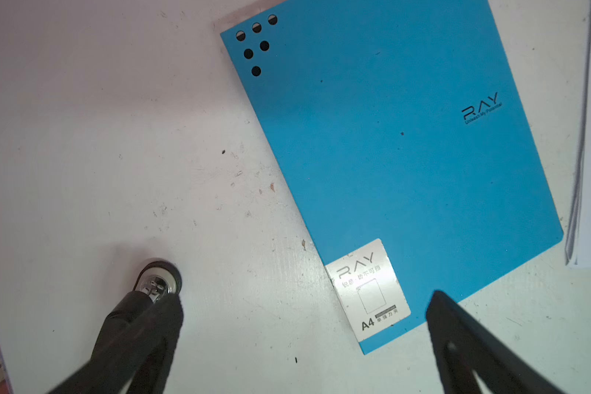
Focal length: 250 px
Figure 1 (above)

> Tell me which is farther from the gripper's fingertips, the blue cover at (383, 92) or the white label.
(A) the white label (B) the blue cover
B
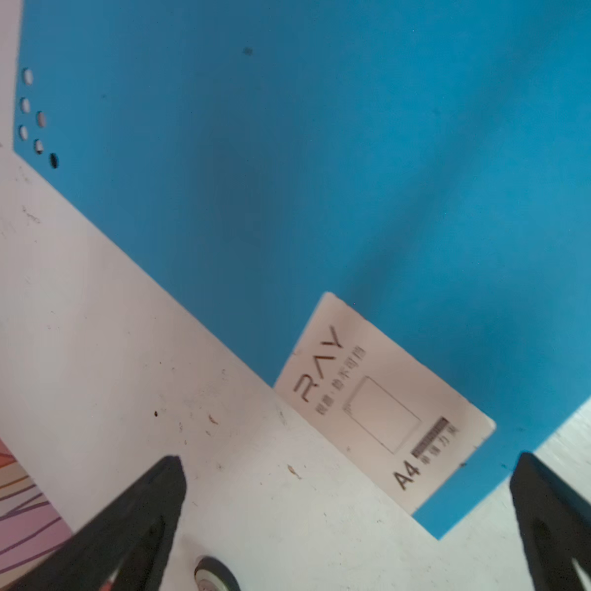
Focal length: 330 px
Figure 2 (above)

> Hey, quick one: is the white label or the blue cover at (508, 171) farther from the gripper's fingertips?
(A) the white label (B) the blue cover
B
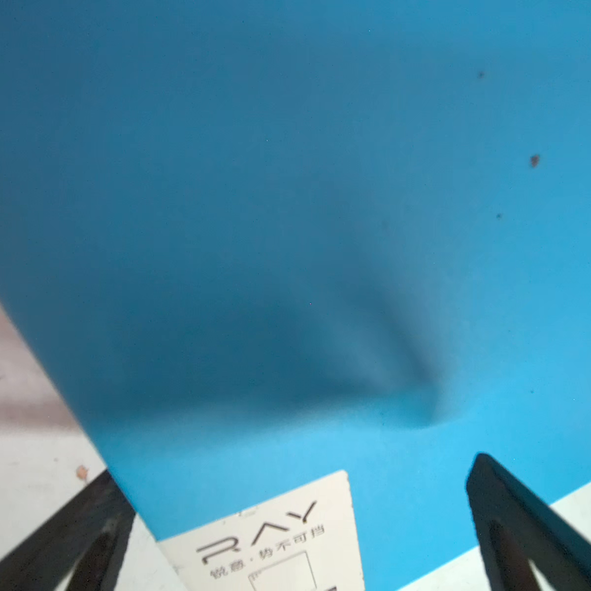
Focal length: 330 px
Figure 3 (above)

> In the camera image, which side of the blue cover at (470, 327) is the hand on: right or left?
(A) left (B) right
A
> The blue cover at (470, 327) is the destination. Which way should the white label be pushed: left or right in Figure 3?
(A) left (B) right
B
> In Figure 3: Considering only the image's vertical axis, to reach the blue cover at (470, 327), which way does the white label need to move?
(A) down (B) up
B
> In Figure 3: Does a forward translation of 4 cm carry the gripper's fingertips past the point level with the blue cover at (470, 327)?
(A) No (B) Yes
B
